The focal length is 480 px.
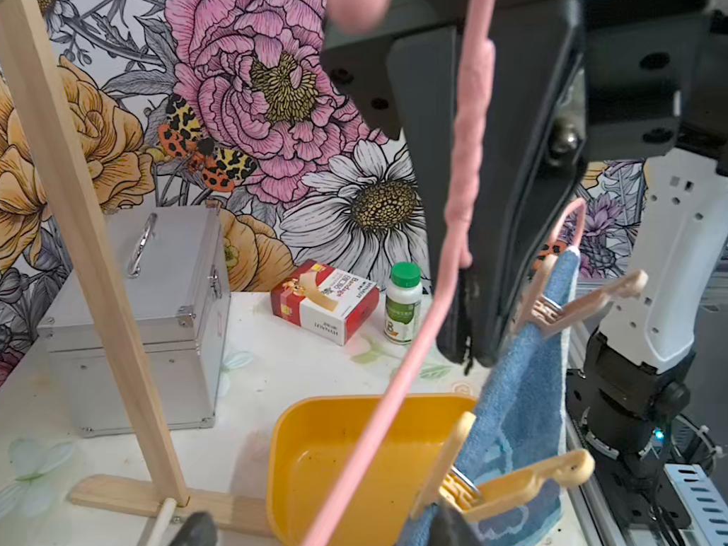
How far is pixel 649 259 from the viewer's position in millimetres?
410

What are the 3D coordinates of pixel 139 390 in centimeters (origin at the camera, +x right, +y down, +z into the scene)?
(-18.9, 9.2, 38.6)

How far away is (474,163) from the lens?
0.365 ft

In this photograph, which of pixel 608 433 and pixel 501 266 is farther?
pixel 608 433

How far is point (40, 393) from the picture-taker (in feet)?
1.975

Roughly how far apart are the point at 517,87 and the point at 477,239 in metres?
0.035

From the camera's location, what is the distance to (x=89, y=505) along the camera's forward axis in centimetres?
48.4

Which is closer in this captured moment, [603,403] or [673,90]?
[673,90]

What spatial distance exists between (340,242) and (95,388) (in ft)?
1.401

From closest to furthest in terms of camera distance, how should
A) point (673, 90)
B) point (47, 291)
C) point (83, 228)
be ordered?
1. point (673, 90)
2. point (83, 228)
3. point (47, 291)

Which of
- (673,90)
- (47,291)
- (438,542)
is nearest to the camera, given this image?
(438,542)

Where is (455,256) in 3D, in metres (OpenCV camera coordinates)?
(0.022, -0.004, 0.117)

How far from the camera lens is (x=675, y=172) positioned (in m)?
0.366

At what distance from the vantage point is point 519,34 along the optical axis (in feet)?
0.379

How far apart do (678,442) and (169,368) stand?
0.586 meters

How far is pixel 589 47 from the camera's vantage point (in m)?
0.133

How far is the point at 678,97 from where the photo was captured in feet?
0.467

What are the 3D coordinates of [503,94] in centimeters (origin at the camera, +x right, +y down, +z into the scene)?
(3.3, -4.0, 11.7)

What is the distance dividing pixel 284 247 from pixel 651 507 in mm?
589

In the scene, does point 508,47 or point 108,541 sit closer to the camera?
point 508,47

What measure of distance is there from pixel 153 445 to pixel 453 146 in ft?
1.357

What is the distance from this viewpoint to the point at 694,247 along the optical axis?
0.387 metres

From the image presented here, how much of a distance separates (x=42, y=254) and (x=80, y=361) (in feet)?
1.066
